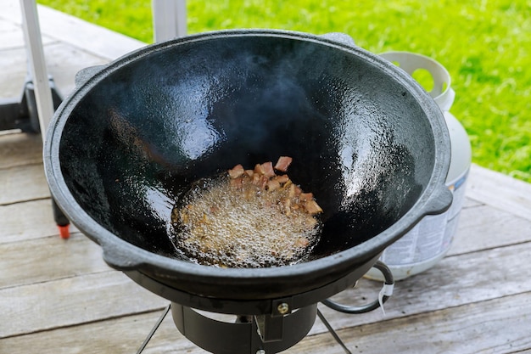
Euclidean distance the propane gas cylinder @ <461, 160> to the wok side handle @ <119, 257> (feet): 2.8
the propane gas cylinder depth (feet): 6.1
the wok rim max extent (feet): 1.7
